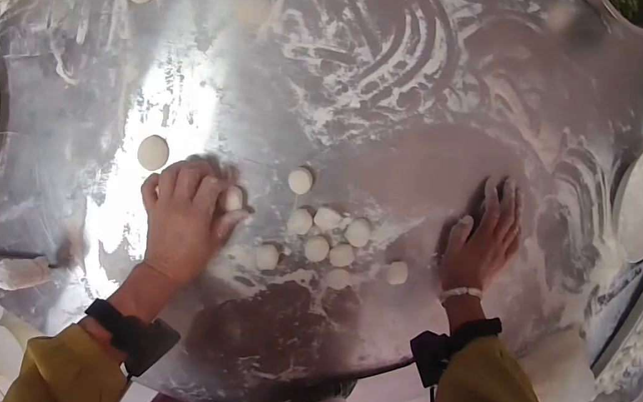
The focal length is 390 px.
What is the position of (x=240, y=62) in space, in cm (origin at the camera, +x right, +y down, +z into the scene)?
(-8.7, -15.3, 39.8)

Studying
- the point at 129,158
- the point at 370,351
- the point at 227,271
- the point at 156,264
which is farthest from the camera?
the point at 370,351

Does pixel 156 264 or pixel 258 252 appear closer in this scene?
pixel 156 264

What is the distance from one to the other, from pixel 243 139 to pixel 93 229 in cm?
22.6

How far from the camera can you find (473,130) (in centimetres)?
44.3

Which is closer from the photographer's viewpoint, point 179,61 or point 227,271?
point 179,61

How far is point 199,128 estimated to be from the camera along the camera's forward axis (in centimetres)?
40.9

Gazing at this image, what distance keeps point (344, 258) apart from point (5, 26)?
54.8cm

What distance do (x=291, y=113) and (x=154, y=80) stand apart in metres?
0.163

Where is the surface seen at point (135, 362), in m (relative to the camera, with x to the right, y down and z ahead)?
(-0.184, 0.182, 0.352)

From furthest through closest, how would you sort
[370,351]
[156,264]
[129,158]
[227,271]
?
[370,351] > [227,271] > [129,158] > [156,264]

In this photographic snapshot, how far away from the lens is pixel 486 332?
0.392 meters

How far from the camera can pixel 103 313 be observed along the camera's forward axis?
0.320 meters

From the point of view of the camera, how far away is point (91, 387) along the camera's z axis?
0.873 feet

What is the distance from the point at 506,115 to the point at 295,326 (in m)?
0.374

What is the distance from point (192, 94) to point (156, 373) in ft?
1.315

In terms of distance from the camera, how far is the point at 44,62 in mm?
369

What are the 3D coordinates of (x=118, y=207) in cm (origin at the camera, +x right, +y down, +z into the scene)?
(-24.3, 1.5, 42.1)

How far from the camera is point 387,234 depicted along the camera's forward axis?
45.9 cm

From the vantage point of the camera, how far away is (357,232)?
1.445 ft

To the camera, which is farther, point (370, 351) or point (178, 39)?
point (370, 351)

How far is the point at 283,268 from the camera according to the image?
1.492 ft

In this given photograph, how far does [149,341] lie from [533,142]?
0.516 meters
